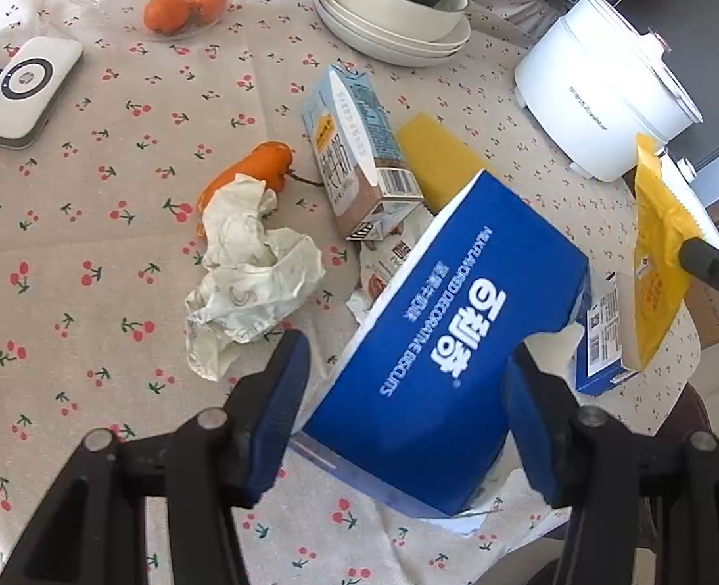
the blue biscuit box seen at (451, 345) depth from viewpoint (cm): 10
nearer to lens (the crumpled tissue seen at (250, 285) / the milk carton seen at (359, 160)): crumpled tissue
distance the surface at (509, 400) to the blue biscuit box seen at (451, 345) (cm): 2
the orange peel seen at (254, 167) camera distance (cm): 22
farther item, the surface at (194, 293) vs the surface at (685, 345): surface at (685, 345)
